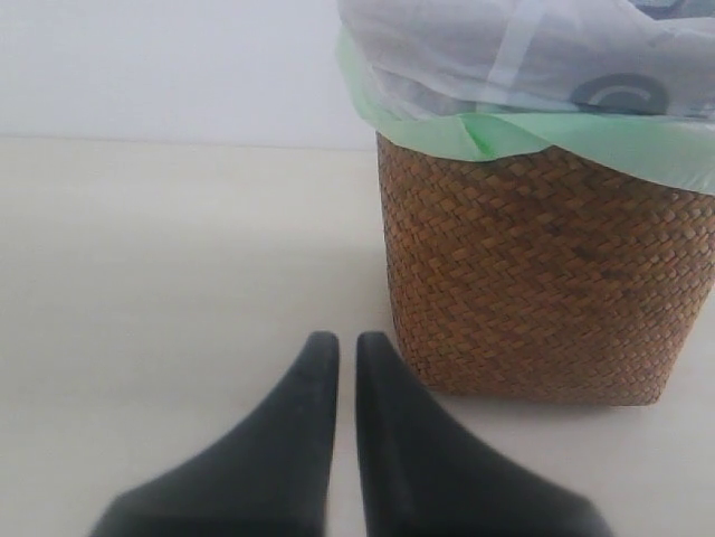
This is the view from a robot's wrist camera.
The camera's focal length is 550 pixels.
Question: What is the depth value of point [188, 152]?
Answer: Roughly 652mm.

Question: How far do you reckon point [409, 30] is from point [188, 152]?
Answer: Somewhere around 483mm.

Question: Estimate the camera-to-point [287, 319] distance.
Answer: 410mm.

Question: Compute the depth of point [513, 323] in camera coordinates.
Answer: About 297mm.

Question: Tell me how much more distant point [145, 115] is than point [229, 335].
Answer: 257mm.

